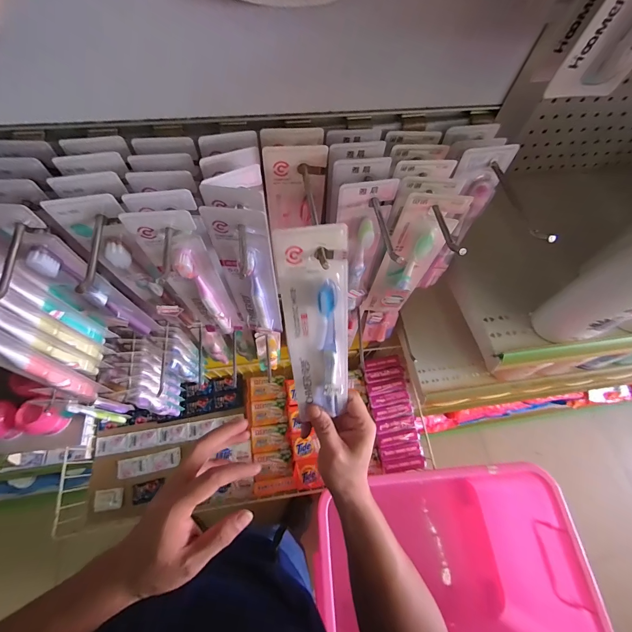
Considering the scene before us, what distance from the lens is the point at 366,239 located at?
29.7 cm

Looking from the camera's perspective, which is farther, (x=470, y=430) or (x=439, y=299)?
(x=470, y=430)

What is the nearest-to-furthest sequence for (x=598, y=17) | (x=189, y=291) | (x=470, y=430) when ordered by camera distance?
(x=598, y=17)
(x=189, y=291)
(x=470, y=430)

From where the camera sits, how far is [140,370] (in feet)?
1.72

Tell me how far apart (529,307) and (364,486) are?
363mm

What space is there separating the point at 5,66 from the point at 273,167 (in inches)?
8.27

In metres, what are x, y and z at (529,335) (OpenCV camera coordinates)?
(0.306, 0.028, 0.439)

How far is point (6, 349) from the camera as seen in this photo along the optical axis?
27.4cm

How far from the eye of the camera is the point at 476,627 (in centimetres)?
85.8

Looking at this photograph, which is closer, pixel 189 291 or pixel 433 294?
pixel 189 291

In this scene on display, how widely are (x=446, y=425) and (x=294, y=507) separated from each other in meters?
0.69

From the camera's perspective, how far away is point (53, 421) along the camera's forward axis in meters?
0.59

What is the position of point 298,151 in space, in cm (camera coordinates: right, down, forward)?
(-1.6, -14.5, 27.0)

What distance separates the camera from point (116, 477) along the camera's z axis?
83.6cm

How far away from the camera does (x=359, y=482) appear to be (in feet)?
1.13

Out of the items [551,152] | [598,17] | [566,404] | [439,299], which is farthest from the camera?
[566,404]

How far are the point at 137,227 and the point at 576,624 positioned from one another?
1.03m

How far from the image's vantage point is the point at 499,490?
0.83m

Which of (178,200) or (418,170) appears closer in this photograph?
(178,200)

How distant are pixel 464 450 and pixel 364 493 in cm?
153.5

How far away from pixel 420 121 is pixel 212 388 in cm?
84.8

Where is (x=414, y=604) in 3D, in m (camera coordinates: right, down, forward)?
(0.111, 0.326, 0.345)

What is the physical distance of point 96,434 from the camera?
33.87 inches
